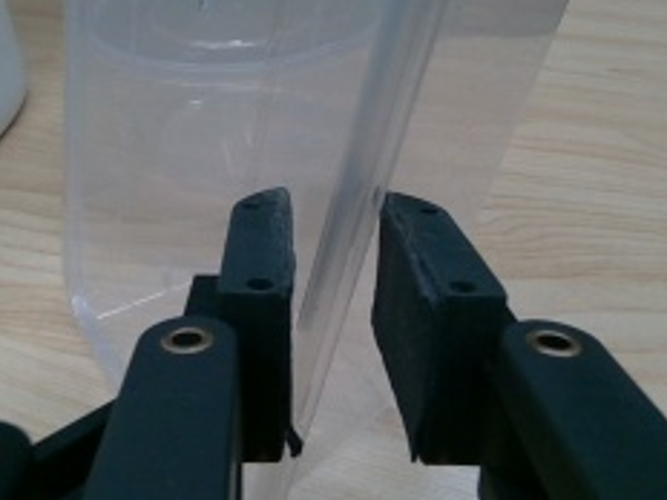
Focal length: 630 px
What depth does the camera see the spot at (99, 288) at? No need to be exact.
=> Approximately 21 cm
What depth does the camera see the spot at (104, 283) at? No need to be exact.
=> Approximately 22 cm
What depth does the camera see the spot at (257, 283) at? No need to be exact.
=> Approximately 8 cm
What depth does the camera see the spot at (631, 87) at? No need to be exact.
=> Approximately 32 cm
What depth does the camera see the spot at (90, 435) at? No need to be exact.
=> Approximately 7 cm
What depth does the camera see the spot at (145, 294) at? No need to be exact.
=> Approximately 22 cm
